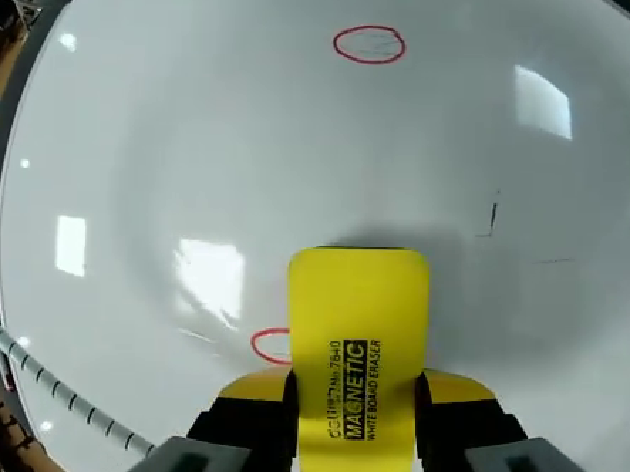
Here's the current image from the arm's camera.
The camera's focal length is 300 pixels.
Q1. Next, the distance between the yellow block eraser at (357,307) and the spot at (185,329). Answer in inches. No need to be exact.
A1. Roughly 4 inches in a straight line.

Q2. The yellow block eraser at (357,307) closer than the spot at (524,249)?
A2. yes

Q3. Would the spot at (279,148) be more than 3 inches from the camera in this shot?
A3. yes

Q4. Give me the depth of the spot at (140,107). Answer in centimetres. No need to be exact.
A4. Approximately 15 centimetres.

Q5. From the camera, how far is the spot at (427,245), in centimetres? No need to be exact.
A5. I'd estimate 13 centimetres.

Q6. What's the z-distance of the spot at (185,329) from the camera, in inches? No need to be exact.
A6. That's 6 inches.

